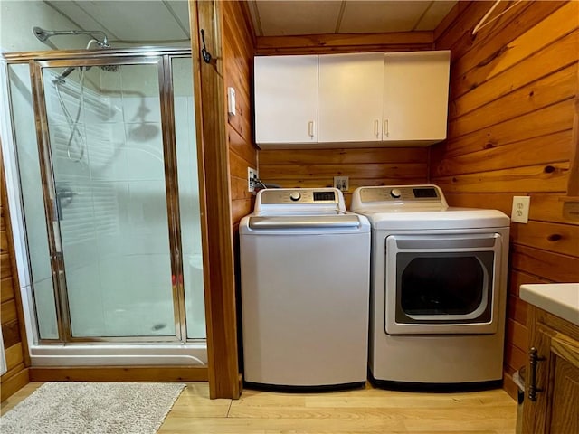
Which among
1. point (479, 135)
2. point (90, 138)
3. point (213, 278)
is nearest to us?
point (213, 278)

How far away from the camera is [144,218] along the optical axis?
199 cm

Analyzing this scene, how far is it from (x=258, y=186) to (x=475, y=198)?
4.75 feet

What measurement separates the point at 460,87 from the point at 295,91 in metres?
1.09

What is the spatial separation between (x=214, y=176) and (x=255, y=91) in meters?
0.88

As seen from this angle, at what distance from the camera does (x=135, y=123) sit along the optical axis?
1906mm

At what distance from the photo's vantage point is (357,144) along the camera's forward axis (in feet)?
6.39

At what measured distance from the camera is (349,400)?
1.33m

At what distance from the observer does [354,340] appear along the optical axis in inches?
53.5

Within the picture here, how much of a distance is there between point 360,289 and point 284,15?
5.98 feet

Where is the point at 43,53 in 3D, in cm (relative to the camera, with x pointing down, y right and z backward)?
(-93, -140, -148)

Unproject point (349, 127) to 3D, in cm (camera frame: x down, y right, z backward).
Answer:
(-63, 42, -182)

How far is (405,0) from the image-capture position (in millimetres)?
1626

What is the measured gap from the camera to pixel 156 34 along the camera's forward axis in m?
2.01

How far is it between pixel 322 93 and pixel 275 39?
0.65m

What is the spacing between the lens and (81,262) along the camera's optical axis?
182 centimetres

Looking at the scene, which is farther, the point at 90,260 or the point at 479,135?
the point at 90,260

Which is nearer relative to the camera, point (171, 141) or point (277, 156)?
point (171, 141)

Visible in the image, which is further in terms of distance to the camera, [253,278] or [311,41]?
[311,41]

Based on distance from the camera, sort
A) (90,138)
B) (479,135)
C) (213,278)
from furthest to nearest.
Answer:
(90,138)
(479,135)
(213,278)

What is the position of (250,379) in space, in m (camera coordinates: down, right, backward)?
(0.87, -0.21, -1.39)

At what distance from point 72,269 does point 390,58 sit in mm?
2570

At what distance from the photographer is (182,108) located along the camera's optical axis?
173 centimetres
